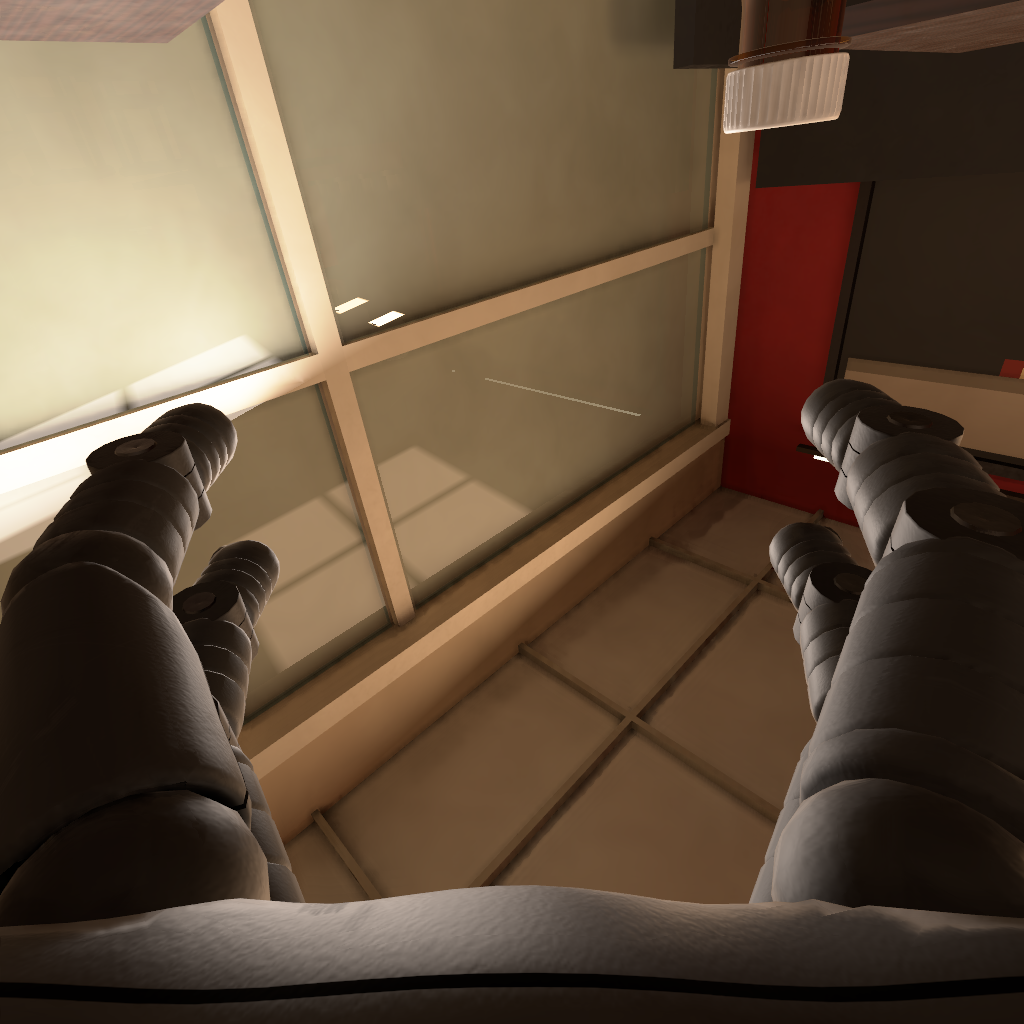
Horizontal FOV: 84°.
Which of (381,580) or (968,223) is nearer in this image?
(381,580)

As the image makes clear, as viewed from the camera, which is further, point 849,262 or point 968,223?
point 849,262

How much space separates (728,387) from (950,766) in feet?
12.048

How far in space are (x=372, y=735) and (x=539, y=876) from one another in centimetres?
86.3

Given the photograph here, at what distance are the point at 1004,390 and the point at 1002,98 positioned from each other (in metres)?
1.251

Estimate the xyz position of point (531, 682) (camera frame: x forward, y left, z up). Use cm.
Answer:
(280.0, -9.7, -84.7)

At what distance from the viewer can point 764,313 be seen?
11.083ft

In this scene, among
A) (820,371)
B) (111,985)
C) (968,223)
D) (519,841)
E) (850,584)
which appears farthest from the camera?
(820,371)

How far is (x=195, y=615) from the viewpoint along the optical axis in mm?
119

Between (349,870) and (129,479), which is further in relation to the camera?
(349,870)

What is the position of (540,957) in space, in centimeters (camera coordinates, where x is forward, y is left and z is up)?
(3.0, -0.2, -2.4)

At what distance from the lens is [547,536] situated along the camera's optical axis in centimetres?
266.3

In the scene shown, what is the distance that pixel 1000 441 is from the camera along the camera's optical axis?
276.3 cm

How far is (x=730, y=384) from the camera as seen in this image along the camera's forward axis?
11.177ft

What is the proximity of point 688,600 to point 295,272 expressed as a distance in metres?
2.544

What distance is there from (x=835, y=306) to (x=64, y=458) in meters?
3.480

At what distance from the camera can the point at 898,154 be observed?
7.501ft

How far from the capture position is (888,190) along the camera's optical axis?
2.649m

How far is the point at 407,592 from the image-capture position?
2.215 m

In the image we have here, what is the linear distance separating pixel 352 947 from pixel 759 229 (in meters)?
3.824

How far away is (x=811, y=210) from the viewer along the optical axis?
2973 mm

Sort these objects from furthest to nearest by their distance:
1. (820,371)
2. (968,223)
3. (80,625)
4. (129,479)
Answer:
1. (820,371)
2. (968,223)
3. (129,479)
4. (80,625)

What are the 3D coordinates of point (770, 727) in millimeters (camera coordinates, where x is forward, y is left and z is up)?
(2443, -1120, -934)
